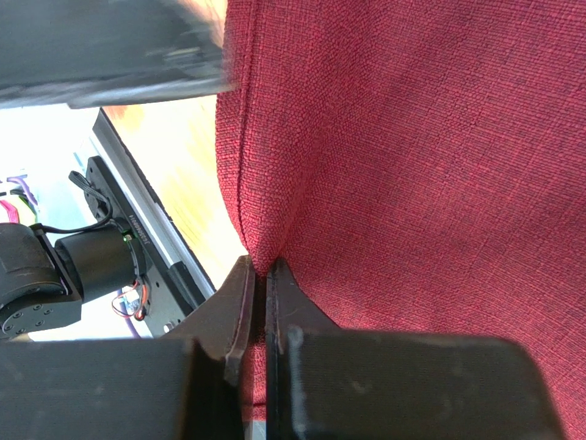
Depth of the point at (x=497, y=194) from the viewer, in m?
Roughly 0.138 metres
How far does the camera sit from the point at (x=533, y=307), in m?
Roughly 0.144 metres
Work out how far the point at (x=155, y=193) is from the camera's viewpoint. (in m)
Roughly 0.334 metres
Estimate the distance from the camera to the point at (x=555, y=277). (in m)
Roughly 0.138 metres
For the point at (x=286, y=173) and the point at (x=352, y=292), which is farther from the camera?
The point at (x=352, y=292)
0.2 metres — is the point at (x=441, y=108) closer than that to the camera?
Yes
